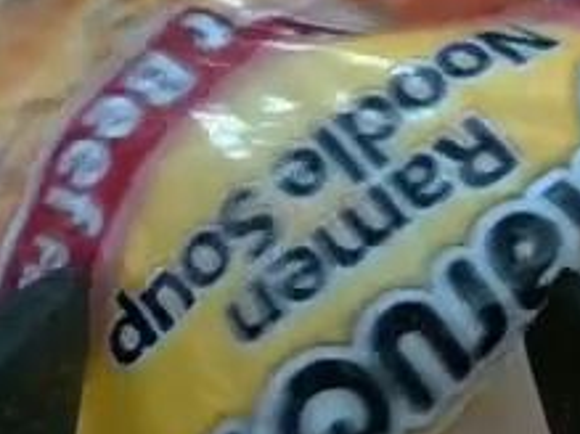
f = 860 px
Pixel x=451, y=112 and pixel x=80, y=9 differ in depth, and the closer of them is pixel x=451, y=112.
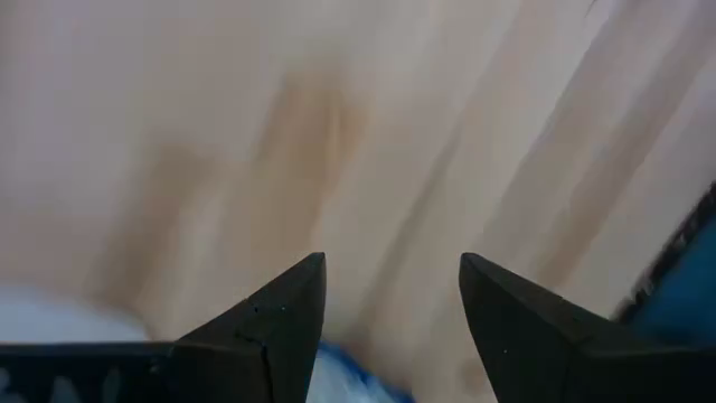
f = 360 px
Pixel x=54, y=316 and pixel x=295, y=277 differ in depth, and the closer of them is pixel x=295, y=277.
